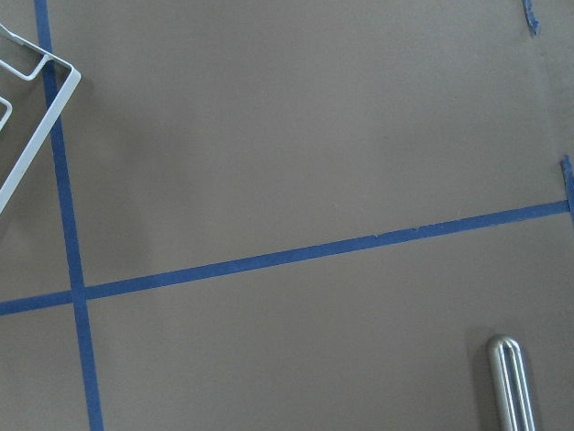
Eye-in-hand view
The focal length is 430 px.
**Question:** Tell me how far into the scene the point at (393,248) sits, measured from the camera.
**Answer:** 13.3 in

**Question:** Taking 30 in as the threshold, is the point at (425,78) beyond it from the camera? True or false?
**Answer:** False

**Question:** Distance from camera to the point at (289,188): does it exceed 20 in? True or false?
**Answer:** False

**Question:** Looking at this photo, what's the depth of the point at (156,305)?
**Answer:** 12.8 in

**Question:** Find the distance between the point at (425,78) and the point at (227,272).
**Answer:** 8.9 in

